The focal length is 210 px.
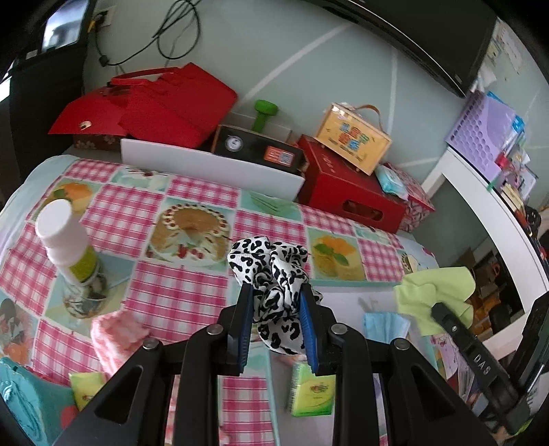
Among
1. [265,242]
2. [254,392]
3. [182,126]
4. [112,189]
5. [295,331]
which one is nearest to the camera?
[295,331]

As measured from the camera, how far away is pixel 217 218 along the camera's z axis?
31.9cm

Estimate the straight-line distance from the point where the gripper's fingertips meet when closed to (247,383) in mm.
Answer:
138

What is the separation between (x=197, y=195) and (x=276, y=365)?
0.280 metres

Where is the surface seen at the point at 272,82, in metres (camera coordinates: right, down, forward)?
(-0.004, -0.466, 0.516)

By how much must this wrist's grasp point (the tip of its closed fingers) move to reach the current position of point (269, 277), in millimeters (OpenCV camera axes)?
(-2, -9, -3)

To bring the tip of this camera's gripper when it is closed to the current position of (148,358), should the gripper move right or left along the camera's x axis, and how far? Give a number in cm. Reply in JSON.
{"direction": "left", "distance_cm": 4.5}

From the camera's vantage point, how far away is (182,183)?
0.337 metres

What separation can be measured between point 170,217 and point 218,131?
184 mm

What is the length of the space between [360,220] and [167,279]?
0.493 metres

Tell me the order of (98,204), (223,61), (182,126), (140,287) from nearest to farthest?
(140,287), (98,204), (182,126), (223,61)

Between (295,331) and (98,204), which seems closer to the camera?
(295,331)

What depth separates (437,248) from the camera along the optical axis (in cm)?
109.0

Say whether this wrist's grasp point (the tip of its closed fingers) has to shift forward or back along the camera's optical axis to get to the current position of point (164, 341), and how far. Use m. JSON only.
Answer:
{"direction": "forward", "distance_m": 0.054}

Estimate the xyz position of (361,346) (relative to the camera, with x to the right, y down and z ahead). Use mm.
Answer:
(32, 41, 65)

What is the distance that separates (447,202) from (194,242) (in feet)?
3.890

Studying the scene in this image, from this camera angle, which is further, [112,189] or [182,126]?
[182,126]

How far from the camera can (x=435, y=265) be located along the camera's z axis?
0.479 metres

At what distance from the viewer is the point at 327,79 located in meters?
0.502

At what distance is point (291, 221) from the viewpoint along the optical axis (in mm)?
372

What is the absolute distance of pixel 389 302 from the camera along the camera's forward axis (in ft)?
1.075

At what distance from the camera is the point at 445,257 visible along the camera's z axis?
117.5 cm

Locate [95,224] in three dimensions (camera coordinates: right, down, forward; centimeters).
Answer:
(-26.4, -1.7, 22.9)

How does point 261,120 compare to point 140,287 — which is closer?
point 140,287

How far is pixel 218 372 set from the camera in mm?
64

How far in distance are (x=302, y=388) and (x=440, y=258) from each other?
1.554 m

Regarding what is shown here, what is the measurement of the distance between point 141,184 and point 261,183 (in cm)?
23.7
